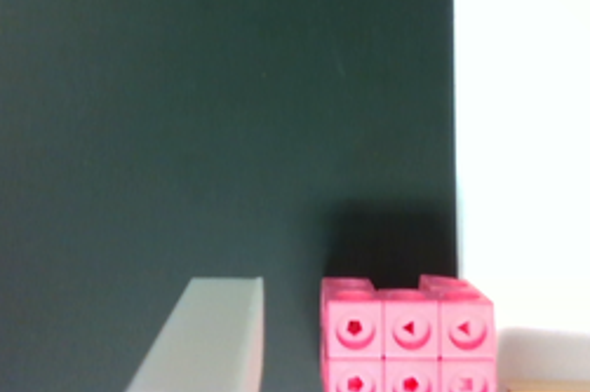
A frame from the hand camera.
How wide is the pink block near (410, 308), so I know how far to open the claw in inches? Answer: 0.7 inches
